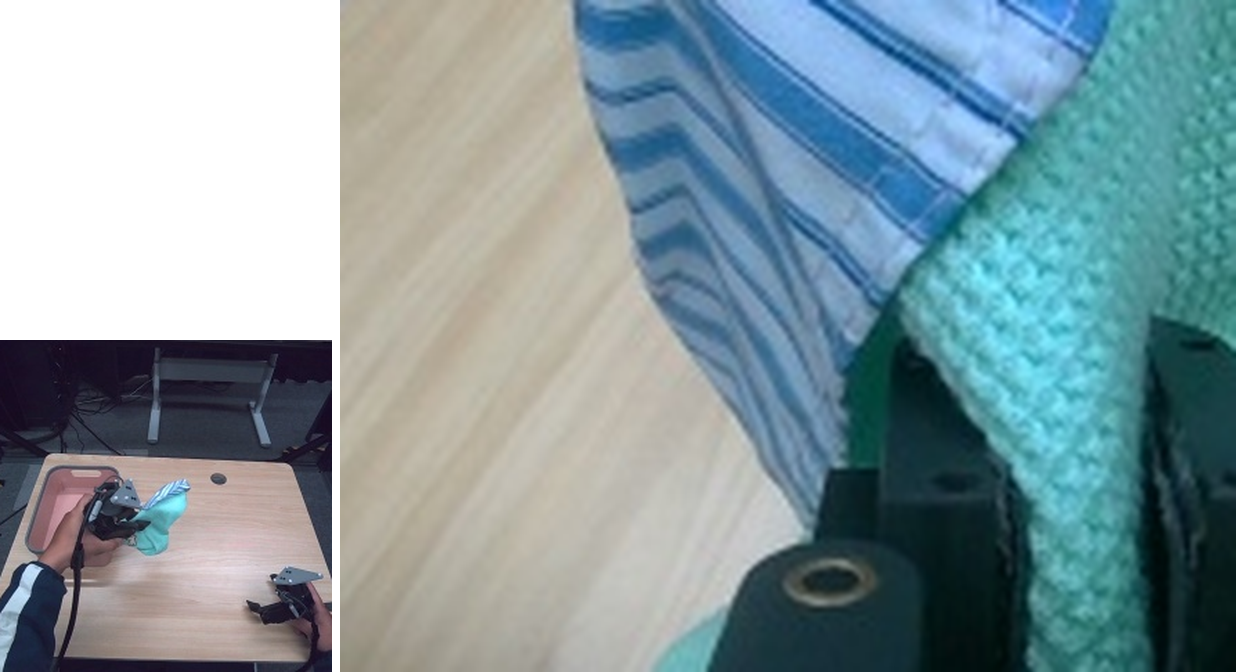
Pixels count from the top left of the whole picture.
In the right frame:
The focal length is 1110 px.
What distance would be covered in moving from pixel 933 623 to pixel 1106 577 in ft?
0.045

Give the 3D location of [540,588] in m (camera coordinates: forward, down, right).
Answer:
(0.330, 0.073, -0.070)

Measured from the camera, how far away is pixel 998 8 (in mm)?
81

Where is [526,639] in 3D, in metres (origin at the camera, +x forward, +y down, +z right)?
(0.324, 0.086, -0.073)

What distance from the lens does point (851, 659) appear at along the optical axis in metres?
0.067

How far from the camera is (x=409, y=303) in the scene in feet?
1.298

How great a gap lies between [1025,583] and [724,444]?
25.5 cm

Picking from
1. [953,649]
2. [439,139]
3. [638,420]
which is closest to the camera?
[953,649]

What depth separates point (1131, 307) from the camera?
0.087 metres

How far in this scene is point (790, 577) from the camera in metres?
0.075

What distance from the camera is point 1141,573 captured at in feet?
0.270

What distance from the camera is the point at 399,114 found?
44.0 centimetres

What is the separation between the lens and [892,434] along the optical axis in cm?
8.8

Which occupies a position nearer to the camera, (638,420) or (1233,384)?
(1233,384)

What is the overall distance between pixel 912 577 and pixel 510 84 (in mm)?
387

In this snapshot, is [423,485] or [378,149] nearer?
[423,485]

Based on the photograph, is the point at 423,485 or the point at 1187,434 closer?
the point at 1187,434

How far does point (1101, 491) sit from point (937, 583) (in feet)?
0.048

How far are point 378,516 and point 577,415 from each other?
0.068 metres

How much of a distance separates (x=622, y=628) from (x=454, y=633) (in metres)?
0.051

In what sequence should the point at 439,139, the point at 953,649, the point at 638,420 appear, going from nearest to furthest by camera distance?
the point at 953,649
the point at 638,420
the point at 439,139

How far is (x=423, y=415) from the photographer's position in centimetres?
37.2

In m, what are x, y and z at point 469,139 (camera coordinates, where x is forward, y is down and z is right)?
(0.423, -0.068, -0.110)
